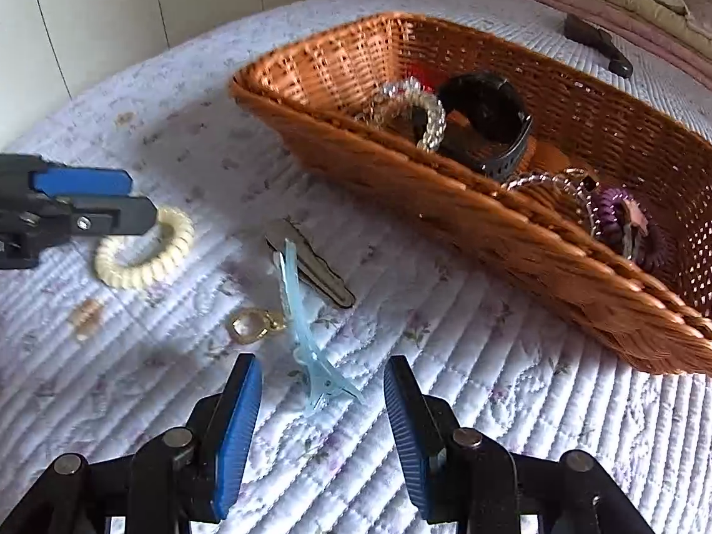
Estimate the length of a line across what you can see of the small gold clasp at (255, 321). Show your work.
True size: about 2.2 cm
Edge pixels: (228, 334), (275, 312)
Size in pixels = sqrt((275 - 228)^2 + (334 - 312)^2) = 52 px
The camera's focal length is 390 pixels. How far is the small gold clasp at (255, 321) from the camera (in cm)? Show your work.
Depth = focal length * true size / size in pixels = 390 * 2.2 / 52 = 16.5 cm
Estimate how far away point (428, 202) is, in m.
0.150
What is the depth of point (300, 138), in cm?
17.6
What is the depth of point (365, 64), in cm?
24.2
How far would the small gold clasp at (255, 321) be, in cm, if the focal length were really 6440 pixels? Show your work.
Depth = focal length * true size / size in pixels = 6440 * 2.2 / 52 = 272.5 cm
